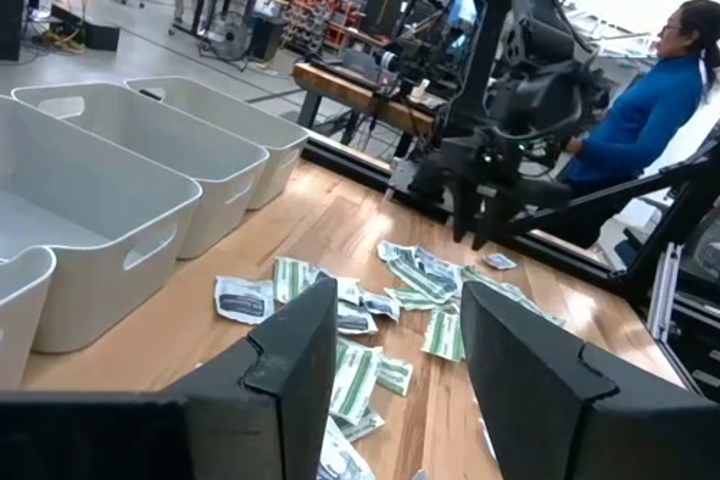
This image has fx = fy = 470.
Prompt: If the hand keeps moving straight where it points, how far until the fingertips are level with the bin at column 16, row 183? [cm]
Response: 28.9 cm

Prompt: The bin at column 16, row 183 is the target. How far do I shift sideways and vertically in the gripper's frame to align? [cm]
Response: left 30.7 cm / down 4.1 cm

